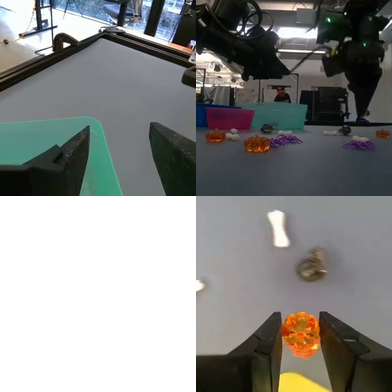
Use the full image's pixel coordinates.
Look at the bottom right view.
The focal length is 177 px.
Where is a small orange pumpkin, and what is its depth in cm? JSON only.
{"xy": [300, 335], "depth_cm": 9.8}
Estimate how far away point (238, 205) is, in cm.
13.2
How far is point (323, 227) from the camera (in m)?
0.125
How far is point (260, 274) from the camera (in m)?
0.144
